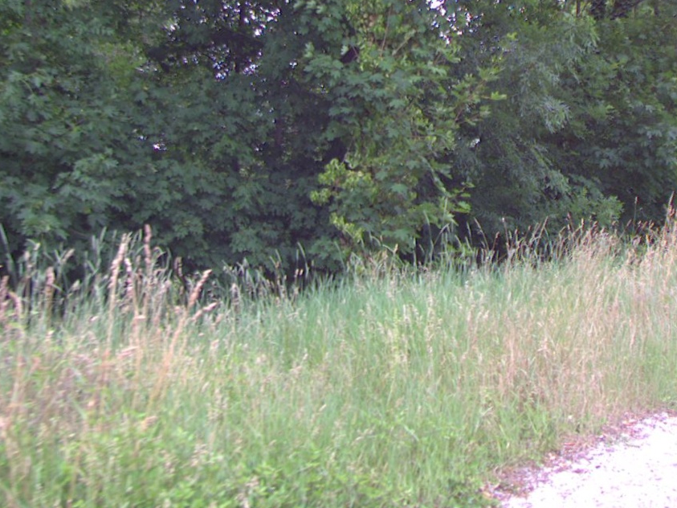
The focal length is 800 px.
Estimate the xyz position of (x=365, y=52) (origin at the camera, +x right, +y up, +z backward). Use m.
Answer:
(0.27, 1.97, -7.99)

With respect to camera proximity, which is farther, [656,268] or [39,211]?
[39,211]

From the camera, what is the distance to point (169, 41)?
12.8 m

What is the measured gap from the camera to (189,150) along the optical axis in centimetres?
1013

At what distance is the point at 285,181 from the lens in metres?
11.0

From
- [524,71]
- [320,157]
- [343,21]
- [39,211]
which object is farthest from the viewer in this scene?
[320,157]

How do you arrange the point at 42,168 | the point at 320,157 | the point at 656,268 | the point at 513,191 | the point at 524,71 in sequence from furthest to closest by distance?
1. the point at 513,191
2. the point at 320,157
3. the point at 524,71
4. the point at 42,168
5. the point at 656,268

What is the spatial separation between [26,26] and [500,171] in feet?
23.4

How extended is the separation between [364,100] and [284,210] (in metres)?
3.34

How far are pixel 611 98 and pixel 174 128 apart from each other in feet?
25.2

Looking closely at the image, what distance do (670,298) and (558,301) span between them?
80 cm

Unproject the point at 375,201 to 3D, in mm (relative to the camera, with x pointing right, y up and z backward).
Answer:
(378, 538, -8360)

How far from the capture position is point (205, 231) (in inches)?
426

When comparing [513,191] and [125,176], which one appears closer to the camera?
[125,176]

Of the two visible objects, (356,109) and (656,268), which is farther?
(356,109)

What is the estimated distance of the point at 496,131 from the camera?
1210 centimetres

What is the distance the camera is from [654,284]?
20.0 feet

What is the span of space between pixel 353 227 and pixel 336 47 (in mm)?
1799

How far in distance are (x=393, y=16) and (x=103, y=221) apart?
13.4ft

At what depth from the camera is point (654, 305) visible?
19.0 feet

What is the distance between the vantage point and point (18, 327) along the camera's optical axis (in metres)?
10.5

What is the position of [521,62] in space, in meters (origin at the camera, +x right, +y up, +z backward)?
(2.32, 2.34, -10.00)

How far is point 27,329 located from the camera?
10.7m
